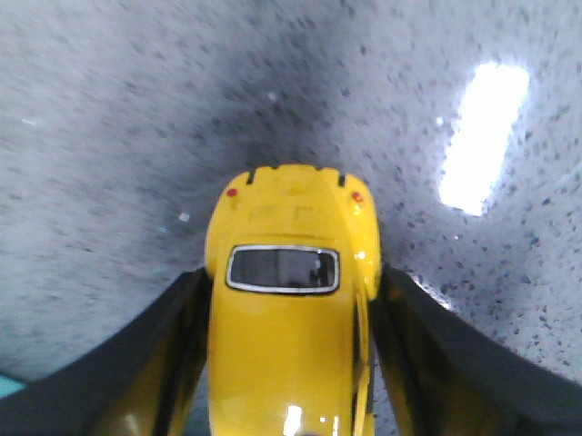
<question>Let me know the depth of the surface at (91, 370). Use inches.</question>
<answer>In this image, the depth of the surface at (91, 370) is roughly 2.9 in.</answer>
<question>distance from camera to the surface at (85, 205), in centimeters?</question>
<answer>The surface at (85, 205) has a depth from the camera of 17.0 cm.</answer>
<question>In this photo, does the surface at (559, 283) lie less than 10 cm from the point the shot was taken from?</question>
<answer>no</answer>
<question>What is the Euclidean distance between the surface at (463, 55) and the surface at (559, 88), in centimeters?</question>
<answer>The actual distance between the surface at (463, 55) and the surface at (559, 88) is close to 3.0 cm.</answer>
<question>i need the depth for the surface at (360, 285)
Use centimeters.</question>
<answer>The distance between the lens and the surface at (360, 285) is 10.8 cm.</answer>
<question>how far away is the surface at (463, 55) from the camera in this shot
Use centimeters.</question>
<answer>The surface at (463, 55) has a depth from the camera of 13.7 cm.</answer>
